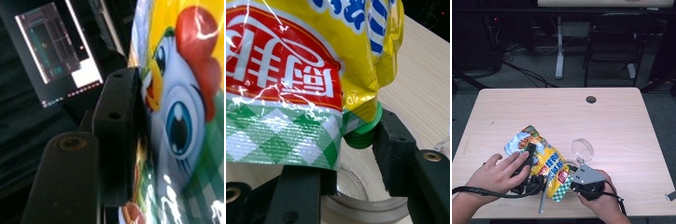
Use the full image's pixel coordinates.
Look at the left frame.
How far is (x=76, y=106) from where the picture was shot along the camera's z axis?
6.523 feet

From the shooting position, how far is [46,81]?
1.837 meters

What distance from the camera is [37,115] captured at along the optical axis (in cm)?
229.6

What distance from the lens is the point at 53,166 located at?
77 mm

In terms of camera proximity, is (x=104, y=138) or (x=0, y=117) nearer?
(x=104, y=138)

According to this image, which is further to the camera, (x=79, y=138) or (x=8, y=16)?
(x=8, y=16)

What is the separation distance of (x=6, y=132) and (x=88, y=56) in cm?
92.8

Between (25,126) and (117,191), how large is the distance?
2300mm

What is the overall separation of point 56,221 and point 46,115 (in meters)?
2.275

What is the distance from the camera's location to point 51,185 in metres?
0.071

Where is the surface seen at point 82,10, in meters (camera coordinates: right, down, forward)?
(-0.158, -0.564, 1.793)

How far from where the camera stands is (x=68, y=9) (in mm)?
1706

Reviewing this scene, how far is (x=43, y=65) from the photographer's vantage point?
1.808m

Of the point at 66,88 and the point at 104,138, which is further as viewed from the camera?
the point at 66,88

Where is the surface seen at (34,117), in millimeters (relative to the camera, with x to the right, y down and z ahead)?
(-520, 37, 2302)

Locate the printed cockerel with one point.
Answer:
(182, 110)

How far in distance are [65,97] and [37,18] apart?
0.448 m

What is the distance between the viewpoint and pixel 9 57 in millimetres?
2191
